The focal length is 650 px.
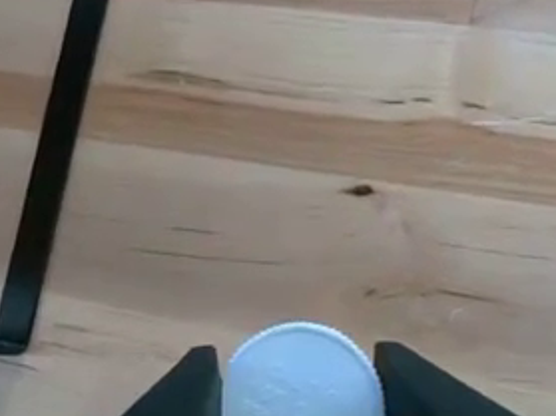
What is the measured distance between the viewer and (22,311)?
17.1cm

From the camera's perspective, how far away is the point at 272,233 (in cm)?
16.8

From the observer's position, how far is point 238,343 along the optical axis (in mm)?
163

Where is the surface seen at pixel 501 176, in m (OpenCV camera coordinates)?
(0.055, -0.008, 0.165)

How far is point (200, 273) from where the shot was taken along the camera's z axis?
0.168 m

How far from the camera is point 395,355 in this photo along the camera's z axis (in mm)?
100

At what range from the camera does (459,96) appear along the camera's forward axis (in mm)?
171

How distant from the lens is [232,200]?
0.172 m

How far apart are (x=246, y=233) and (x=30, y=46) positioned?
86 millimetres

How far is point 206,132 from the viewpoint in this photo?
177mm

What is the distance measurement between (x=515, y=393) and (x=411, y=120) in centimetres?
7.2

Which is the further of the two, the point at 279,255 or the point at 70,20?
the point at 70,20

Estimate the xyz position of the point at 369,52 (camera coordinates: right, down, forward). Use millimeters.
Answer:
(24, -41, 177)

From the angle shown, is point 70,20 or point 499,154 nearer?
point 499,154

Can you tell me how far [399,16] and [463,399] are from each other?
12.1 cm

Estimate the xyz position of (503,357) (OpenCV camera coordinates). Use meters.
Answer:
(0.054, 0.036, 0.155)

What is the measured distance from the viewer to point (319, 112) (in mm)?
175

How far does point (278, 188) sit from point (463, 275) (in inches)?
2.02

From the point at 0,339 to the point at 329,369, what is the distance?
112 mm

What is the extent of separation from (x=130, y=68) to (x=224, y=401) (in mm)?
117
